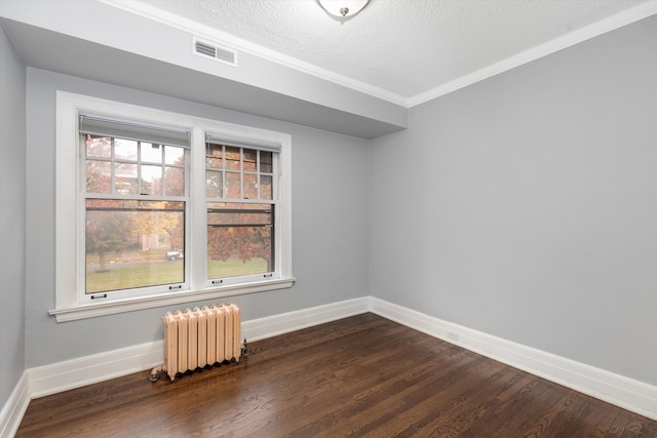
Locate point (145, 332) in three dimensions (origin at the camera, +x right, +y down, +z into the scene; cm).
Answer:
(-173, 107, 279)

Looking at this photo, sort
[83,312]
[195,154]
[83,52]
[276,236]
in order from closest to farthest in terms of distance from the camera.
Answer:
[83,52] < [83,312] < [195,154] < [276,236]

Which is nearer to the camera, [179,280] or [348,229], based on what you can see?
[179,280]

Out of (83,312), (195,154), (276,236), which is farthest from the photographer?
(276,236)

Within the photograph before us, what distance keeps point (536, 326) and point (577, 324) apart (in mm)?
313

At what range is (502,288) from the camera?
9.66 ft

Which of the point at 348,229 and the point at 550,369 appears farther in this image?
the point at 348,229

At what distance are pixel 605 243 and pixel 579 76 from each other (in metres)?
1.39

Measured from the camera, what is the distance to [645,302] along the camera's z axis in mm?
2158

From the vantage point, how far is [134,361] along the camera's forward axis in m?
2.71

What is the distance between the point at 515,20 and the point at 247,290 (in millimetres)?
3511

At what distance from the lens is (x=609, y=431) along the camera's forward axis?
1.97m

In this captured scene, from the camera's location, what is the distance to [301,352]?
3100mm

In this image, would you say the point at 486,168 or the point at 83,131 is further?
the point at 486,168

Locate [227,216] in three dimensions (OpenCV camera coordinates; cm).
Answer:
(-115, -2, 335)

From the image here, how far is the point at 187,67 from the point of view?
2352mm

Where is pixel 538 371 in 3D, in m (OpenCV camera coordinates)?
(1.88, 1.37, 2.65)

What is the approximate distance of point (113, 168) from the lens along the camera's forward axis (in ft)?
8.95

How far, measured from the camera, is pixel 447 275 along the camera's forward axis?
135 inches

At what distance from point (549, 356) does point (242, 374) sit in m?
2.72

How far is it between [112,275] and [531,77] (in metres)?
4.31

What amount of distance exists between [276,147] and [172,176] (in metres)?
1.20

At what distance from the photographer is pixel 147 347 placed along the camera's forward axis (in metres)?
2.77
